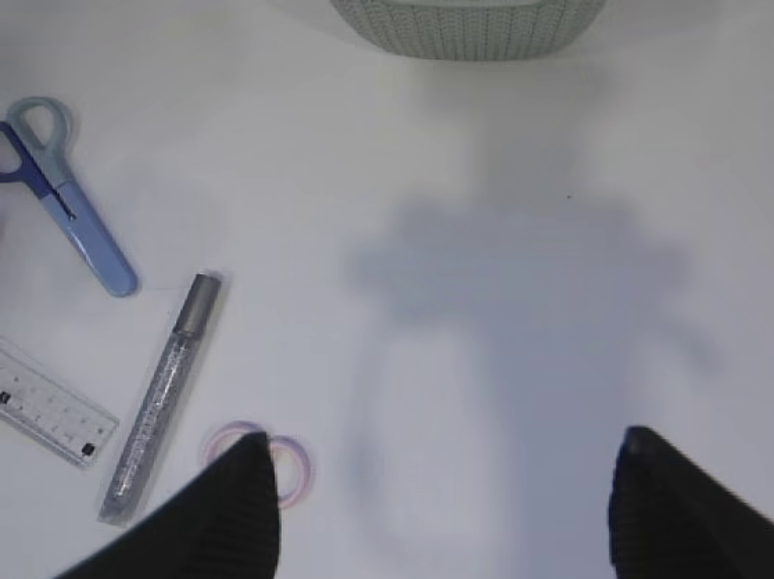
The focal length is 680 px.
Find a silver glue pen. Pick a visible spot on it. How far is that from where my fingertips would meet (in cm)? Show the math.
Where the fingertips would meet: pixel (440, 448), depth ≈ 12.1 cm
Silver glue pen: pixel (160, 402), depth ≈ 34.1 cm
Ahead = object depth − fingertip depth = 34.1 − 12.1 = 22.0 cm
Right of the fingertips ≈ -14.1 cm
Down from the fingertips ≈ 2.2 cm
Total distance = √(ahead² + right² + down²) = √(22.0² + (-14.1)² + 2.2²) = 26.2 cm
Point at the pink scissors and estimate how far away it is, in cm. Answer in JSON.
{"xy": [303, 464], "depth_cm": 34.3}
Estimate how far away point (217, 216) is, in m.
0.362
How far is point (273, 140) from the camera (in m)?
0.366
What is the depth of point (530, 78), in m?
0.362
